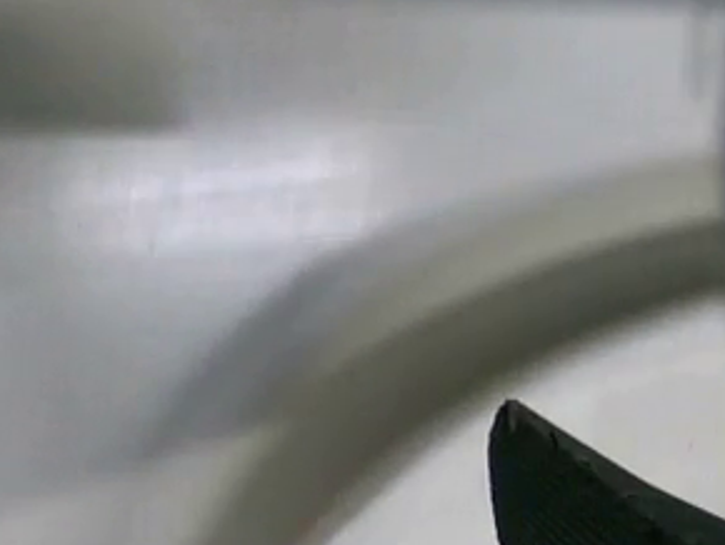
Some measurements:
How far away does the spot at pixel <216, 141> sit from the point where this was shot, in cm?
17.5 centimeters.
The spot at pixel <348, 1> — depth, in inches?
7.0 inches.
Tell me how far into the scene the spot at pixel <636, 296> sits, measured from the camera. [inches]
10.4 inches.
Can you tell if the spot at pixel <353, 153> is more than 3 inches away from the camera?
Yes.
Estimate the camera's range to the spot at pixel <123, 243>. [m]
0.174 meters.
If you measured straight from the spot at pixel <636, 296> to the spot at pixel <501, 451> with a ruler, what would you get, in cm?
13.3 centimeters.
